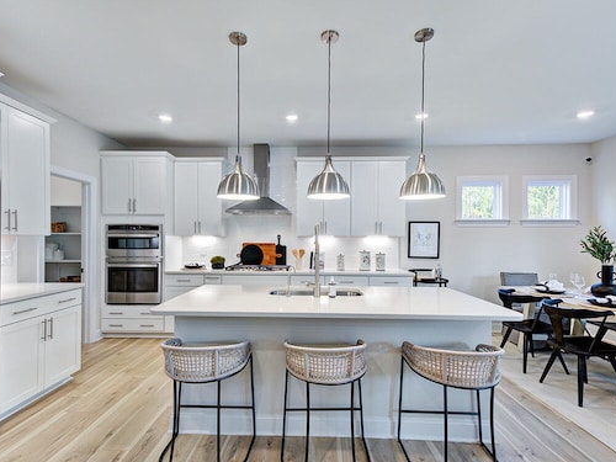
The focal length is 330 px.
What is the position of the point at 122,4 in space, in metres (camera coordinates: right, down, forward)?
(-1.12, -1.37, 2.02)

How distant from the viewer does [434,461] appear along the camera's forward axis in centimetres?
201

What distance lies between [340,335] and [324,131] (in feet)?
9.84

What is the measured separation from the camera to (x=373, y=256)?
5063 mm

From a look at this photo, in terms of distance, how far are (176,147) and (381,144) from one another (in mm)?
3107

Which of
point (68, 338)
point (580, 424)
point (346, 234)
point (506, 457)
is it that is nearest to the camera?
point (506, 457)

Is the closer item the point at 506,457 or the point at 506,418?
the point at 506,457

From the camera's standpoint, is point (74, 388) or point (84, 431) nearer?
point (84, 431)

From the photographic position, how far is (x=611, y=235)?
4697mm

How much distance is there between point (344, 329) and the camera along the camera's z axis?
2.27 m

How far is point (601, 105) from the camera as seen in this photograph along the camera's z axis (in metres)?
3.66

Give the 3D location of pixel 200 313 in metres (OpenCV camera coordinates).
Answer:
(-0.64, 0.49, 1.93)

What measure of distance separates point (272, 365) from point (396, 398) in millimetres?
870

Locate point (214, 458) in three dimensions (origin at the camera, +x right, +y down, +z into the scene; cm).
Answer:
(-58, 141, 198)

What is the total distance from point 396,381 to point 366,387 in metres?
0.21

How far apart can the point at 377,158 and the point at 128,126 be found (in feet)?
11.0

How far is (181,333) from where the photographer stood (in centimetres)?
224

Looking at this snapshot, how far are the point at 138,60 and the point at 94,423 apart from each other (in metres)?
2.79

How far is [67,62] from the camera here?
2660 millimetres

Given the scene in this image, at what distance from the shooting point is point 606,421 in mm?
2487

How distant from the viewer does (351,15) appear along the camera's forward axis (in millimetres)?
2141

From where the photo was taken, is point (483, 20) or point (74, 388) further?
point (74, 388)

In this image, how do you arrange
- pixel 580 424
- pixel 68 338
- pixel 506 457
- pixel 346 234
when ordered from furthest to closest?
pixel 346 234
pixel 68 338
pixel 580 424
pixel 506 457
